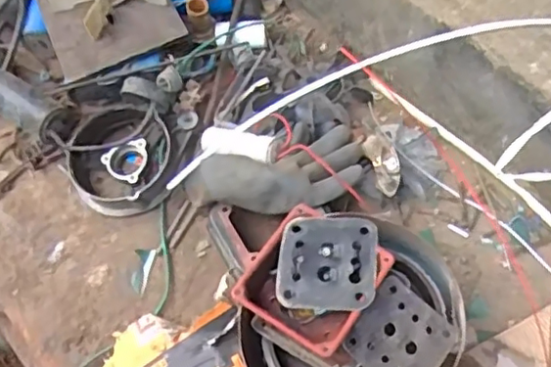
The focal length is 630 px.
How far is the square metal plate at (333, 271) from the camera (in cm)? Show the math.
Edge pixels: (276, 265), (377, 265)
True size ≈ 8.7 cm
Apparent size = 377 − 276 = 101 px
Distance from the camera = focal length × true size / apparent size = 630 × 8.7 / 101 = 54.3 cm
